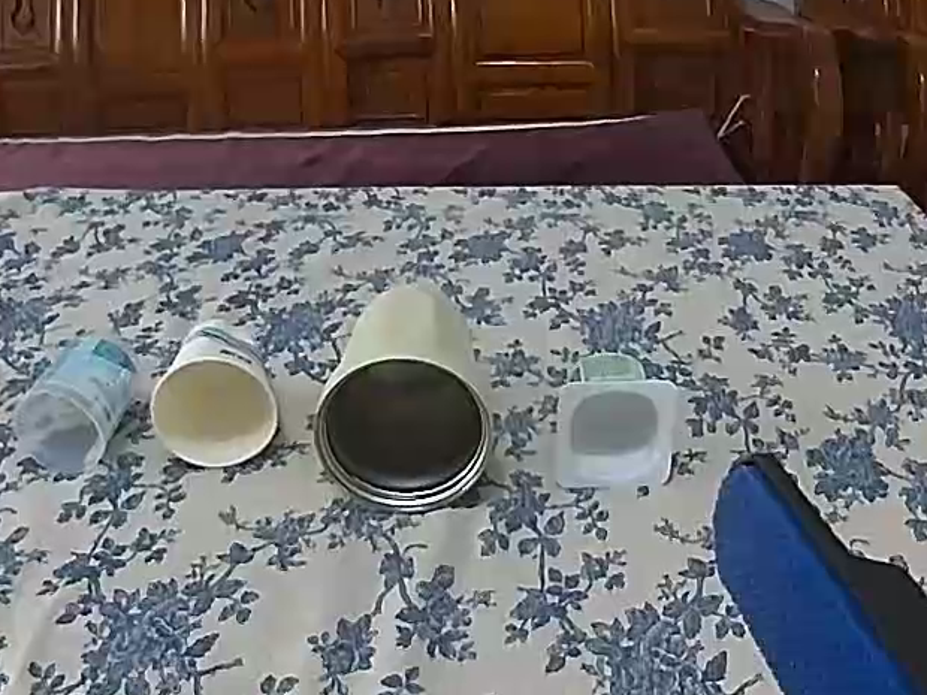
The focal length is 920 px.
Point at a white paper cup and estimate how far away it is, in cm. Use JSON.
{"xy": [217, 414], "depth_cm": 51.6}
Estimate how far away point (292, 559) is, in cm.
43.9
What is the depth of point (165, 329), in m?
0.683
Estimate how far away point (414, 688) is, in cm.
35.3
